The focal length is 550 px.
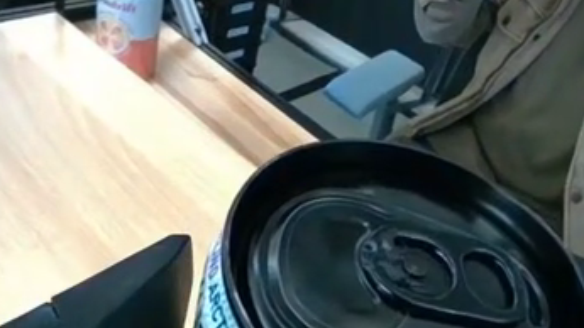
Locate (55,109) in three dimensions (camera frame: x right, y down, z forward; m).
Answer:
(-0.140, -0.033, 0.329)

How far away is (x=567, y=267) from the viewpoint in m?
0.087

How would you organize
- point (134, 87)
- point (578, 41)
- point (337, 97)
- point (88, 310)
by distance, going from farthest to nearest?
point (337, 97) → point (578, 41) → point (134, 87) → point (88, 310)

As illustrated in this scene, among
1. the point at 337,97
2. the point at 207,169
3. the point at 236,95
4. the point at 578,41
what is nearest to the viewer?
the point at 207,169

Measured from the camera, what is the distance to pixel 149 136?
1.085 ft

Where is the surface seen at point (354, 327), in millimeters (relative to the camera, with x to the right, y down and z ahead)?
(9, 23, 78)

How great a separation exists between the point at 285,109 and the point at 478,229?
1.831 ft

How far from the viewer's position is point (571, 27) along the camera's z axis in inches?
30.37

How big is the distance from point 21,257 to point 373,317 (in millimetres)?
211

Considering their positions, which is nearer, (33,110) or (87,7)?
(33,110)

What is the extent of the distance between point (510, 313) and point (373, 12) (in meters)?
2.458

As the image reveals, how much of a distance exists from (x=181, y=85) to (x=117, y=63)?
0.257m

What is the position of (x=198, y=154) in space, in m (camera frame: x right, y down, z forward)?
(-0.055, -0.005, 0.329)

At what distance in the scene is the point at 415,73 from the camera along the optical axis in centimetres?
113.4

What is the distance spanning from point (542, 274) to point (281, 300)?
0.046m

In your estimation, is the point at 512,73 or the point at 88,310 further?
the point at 512,73

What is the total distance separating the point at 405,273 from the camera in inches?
3.38

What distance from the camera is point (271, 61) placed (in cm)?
244.0

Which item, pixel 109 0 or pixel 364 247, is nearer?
pixel 364 247

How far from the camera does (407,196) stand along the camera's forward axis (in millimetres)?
102

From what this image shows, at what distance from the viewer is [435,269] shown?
0.289 feet

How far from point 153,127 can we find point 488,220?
0.884 feet

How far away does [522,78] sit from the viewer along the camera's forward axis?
2.771 feet
